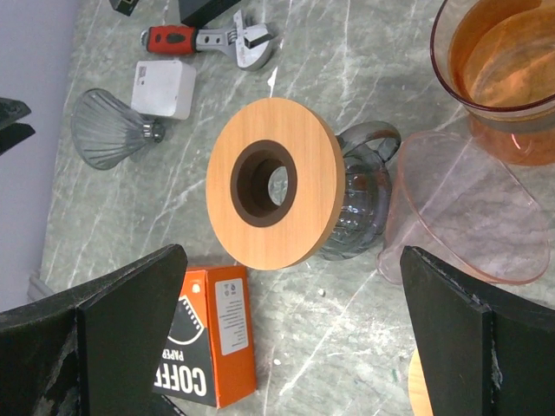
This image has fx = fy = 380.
Of pixel (x=149, y=205) and pixel (x=137, y=377), which is a longer way from the camera? Answer in a sentence.
Answer: My answer is pixel (x=149, y=205).
Check if pixel (x=107, y=373) is closer to camera than pixel (x=297, y=321).
Answer: yes
how far away is pixel (x=85, y=268) from the camera in this shot
(Unit: inches) Tell me briefly.
Answer: About 25.8 inches from the camera.
Pixel (x=107, y=373) is how far from pixel (x=137, y=377)? (Unit: inches) Tell me briefly.
Answer: approx 0.7 inches
Can you tell how far pixel (x=441, y=281) is from the camera? (Unit: inches) Answer in a sentence.
Answer: I'd say 4.0 inches.
distance from camera to pixel (x=37, y=222)? (Unit: inches) Tell me briefly.
Answer: Depth: 30.0 inches.
